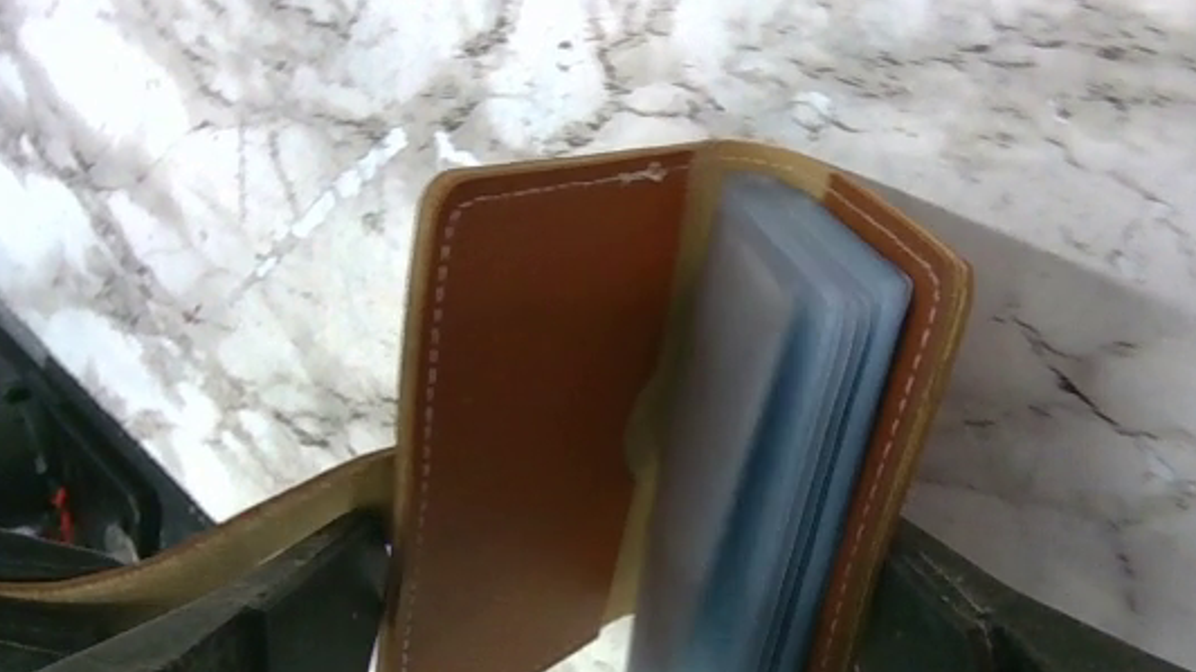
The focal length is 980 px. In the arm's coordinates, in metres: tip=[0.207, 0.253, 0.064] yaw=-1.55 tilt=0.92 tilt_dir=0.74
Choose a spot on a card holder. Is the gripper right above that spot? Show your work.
Card holder: pixel (558, 252)
Where the gripper would land: (674, 507)
Gap right in the image ≈ -0.006 m
Gap up in the image ≈ 0.042 m
Image right, in the arm's axes = (cos(yaw), sin(yaw)) = (cos(-1.55), sin(-1.55)) = (0.021, -1.000)
Image up, in the arm's axes = (-sin(yaw), cos(yaw)) = (1.000, 0.021)
Move = gap right * image right + gap up * image up = -0.006 * (0.021, -1.000) + 0.042 * (1.000, 0.021) = (0.042, 0.007) m
Goal = tip + move = (0.207, 0.253) + (0.042, 0.007) = (0.249, 0.260) m
Length of the move = sqrt(0.042^2 + 0.007^2) = 0.043 m
Lined up (within 0.02 m)? 0.043 >= 0.02, so no
